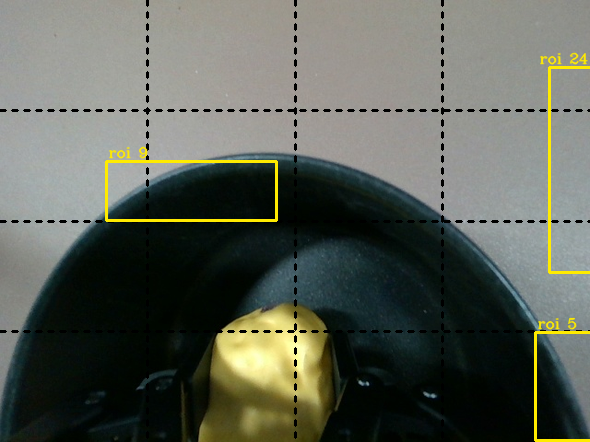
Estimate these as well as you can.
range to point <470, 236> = 0.171m
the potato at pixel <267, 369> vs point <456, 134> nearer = the potato at pixel <267, 369>
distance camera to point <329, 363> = 0.137m
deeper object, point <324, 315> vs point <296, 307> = point <324, 315>
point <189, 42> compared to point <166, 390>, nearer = point <166, 390>
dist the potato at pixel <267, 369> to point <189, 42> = 0.210m
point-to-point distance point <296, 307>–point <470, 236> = 0.092m
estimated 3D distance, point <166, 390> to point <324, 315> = 0.086m
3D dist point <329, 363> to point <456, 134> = 0.128m
